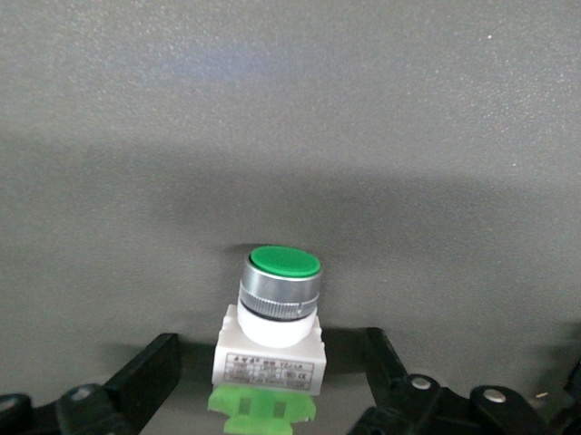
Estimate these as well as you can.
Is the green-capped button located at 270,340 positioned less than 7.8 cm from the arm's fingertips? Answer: Yes
